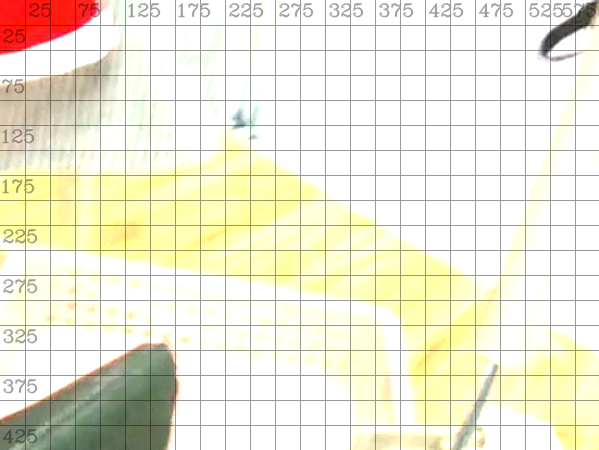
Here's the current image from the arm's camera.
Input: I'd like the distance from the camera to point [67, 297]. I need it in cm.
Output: 62.9
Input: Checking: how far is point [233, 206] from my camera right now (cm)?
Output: 87.7
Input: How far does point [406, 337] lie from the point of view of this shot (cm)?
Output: 75.1
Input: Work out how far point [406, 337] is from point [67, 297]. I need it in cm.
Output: 31.2
